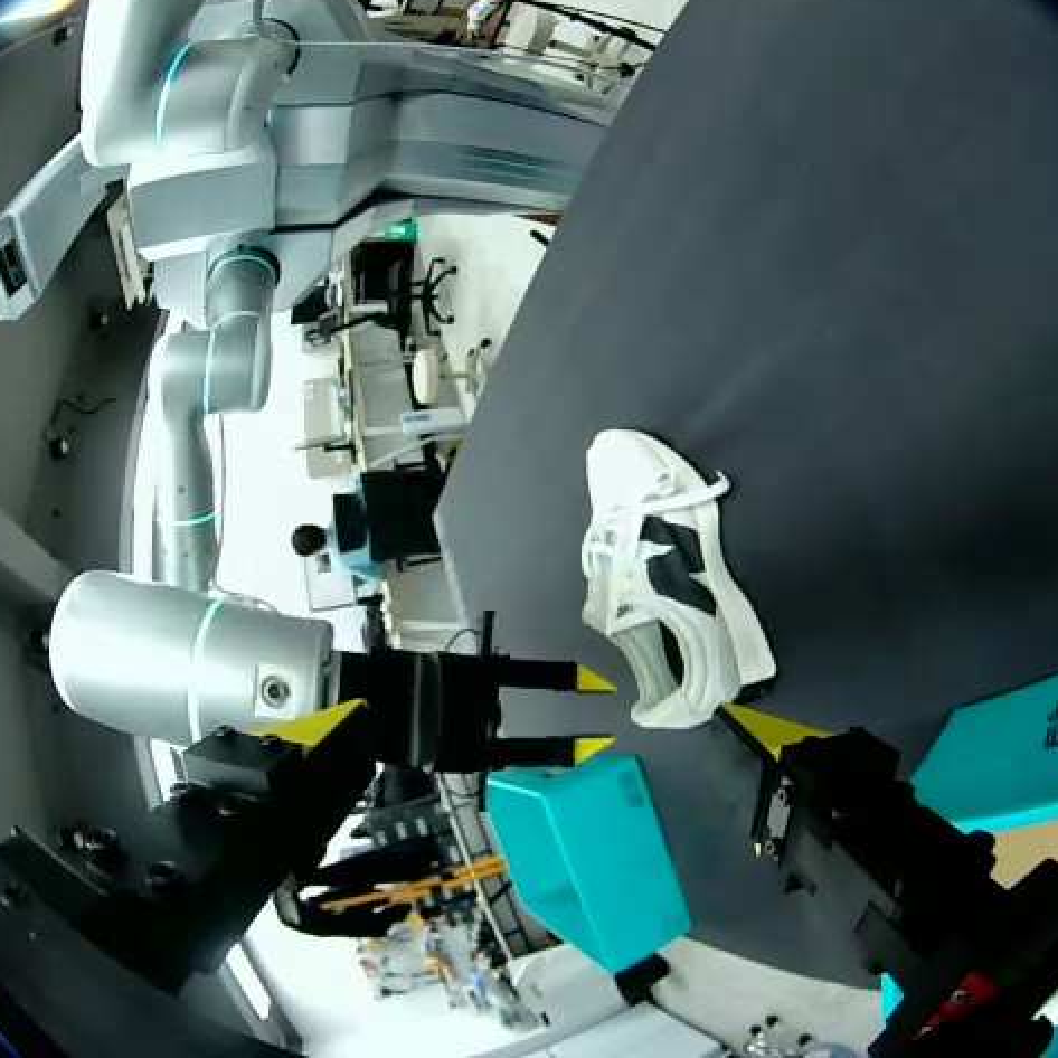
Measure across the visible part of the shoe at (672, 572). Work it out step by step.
Actual size ≈ 12.3 cm
Opposite edges: (586, 594), (722, 560)
Size in the image = √((722 − 586)² + (594 − 560)²) = 140 px
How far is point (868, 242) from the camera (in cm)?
21.6
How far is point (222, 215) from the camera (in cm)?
46.1
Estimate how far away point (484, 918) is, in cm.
224.8
